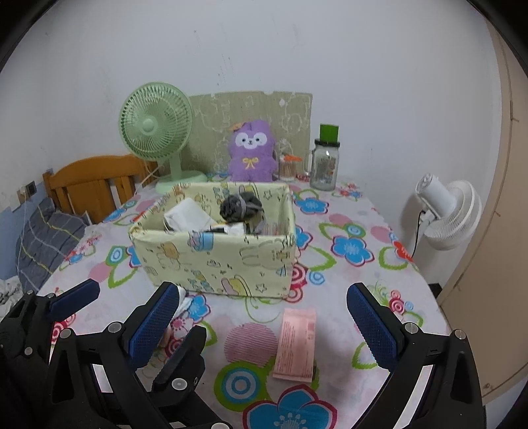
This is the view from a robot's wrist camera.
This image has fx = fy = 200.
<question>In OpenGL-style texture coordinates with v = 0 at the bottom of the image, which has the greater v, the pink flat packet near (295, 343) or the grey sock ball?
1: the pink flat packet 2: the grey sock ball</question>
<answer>2</answer>
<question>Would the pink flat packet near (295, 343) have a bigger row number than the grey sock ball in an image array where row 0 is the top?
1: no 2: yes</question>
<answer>2</answer>
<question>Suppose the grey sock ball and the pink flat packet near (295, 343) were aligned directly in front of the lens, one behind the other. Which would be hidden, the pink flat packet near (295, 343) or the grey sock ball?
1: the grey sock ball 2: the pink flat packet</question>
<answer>1</answer>
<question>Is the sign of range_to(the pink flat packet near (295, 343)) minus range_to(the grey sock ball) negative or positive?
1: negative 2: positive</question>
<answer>1</answer>
